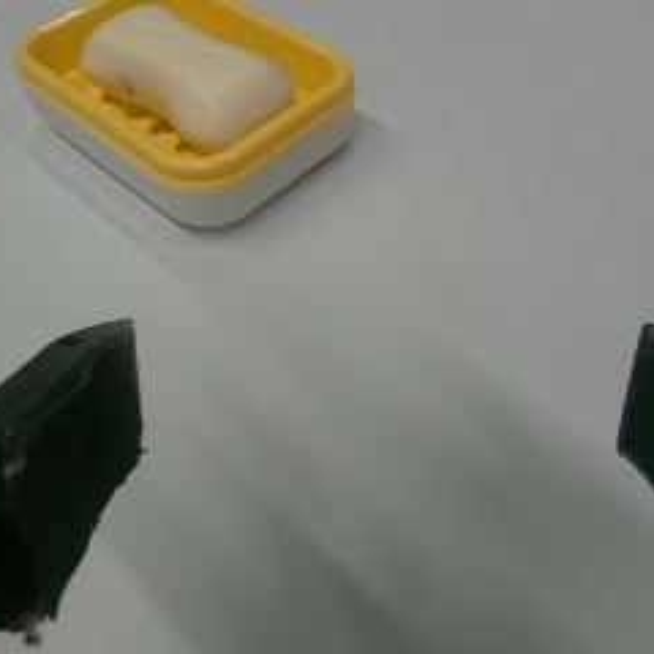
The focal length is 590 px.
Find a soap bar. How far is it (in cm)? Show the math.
Pixel: (167, 66)
Edges: (161, 112), (210, 36)
Apparent size = sqrt((210 - 161)^2 + (112 - 36)^2) = 90 px
True size ≈ 3.7 cm
Distance from the camera = focal length * true size / apparent size = 590 * 3.7 / 90 = 24.3 cm
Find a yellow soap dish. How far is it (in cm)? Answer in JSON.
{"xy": [203, 186], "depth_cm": 20.4}
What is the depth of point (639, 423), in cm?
9.0
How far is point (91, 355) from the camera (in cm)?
7.0
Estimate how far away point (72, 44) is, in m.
0.260
